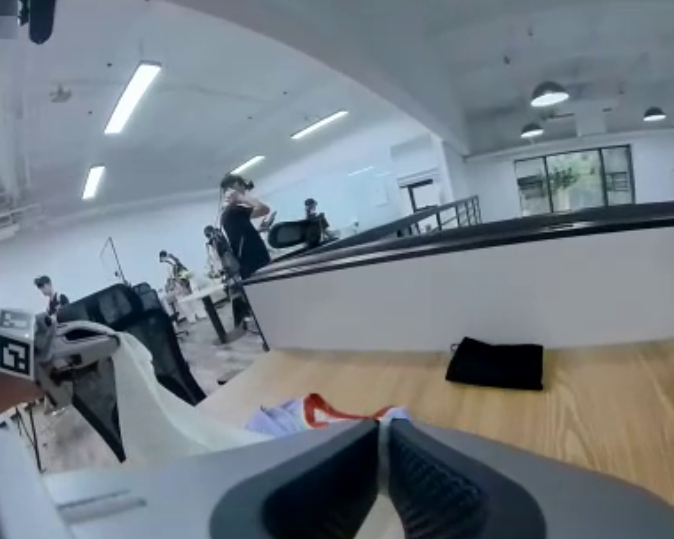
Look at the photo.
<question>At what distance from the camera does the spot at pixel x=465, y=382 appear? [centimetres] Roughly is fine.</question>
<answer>44 cm</answer>
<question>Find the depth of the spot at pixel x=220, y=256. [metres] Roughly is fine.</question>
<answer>2.18 m</answer>
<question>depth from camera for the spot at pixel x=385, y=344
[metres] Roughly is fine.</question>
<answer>0.66 m</answer>
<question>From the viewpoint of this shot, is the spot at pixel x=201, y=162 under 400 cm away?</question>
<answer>No</answer>
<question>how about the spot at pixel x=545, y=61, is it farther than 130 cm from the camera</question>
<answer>Yes</answer>
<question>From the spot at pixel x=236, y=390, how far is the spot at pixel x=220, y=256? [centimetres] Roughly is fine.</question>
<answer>168 cm</answer>
